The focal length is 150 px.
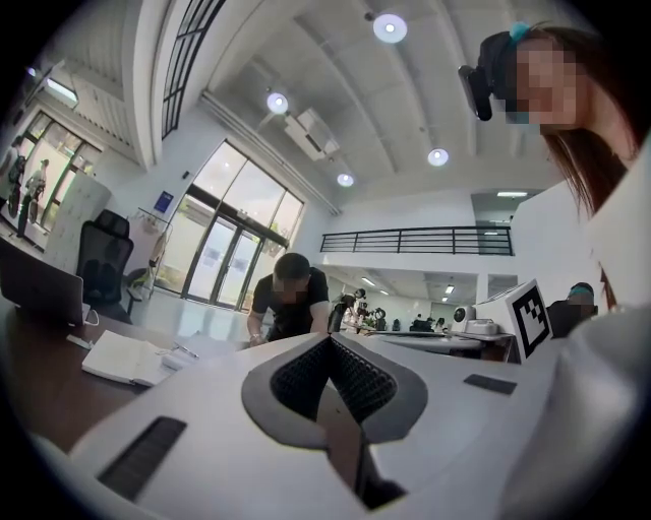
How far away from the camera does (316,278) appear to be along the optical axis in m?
0.843

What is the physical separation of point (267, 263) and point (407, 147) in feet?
18.859

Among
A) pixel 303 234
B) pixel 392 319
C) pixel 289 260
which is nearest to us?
pixel 289 260

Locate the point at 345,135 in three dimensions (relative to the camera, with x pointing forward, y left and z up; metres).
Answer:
(4.053, -0.580, 3.886)

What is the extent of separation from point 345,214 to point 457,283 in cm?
463.7

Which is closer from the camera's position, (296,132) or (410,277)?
(296,132)

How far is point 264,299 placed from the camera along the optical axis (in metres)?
0.844

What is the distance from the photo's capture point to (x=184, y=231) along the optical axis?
286.1 centimetres

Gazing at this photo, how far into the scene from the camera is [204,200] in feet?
10.343

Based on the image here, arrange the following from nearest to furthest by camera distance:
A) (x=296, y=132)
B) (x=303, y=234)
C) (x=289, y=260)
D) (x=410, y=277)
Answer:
(x=289, y=260)
(x=296, y=132)
(x=410, y=277)
(x=303, y=234)

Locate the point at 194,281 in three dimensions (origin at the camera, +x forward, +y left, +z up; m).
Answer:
(3.128, 3.312, -0.588)

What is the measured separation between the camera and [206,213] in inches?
128.36

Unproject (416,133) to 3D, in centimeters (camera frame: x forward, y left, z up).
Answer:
(331.4, -258.6, 362.2)

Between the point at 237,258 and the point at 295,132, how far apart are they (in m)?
3.932

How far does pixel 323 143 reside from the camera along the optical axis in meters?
3.533

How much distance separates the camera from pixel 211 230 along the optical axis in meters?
3.417

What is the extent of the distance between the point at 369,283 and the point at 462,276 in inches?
137.77

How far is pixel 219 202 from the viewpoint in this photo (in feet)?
11.319

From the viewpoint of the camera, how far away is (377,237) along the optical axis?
15.662ft

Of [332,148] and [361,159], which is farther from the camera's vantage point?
[361,159]

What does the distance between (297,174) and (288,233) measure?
2.008 m

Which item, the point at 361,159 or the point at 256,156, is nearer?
the point at 256,156

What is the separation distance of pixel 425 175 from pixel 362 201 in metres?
2.515
